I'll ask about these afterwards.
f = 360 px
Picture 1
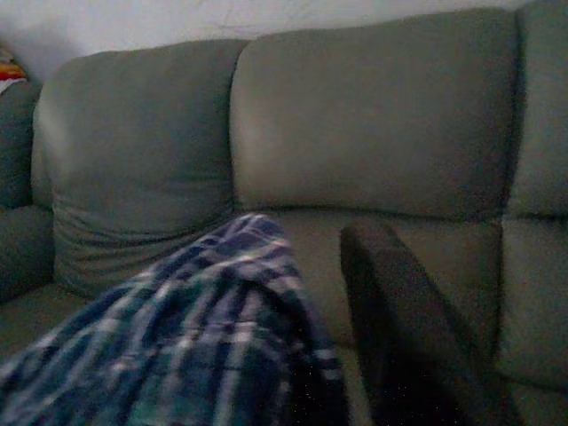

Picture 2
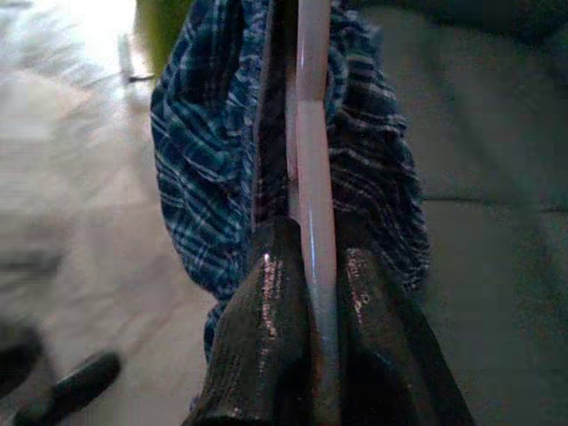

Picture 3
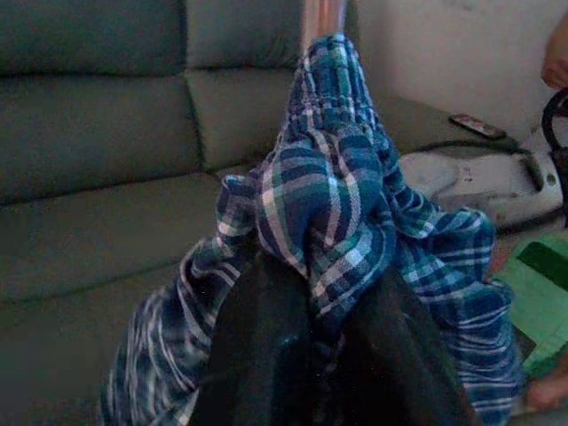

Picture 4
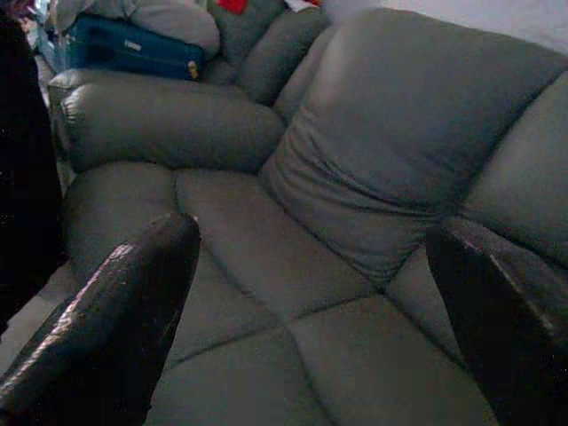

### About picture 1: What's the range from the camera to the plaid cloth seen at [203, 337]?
~0.085 meters

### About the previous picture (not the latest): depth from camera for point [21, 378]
~0.427 meters

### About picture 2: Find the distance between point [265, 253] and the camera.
~0.069 meters

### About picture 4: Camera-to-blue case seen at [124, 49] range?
~1.122 meters

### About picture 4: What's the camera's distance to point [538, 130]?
~0.648 meters

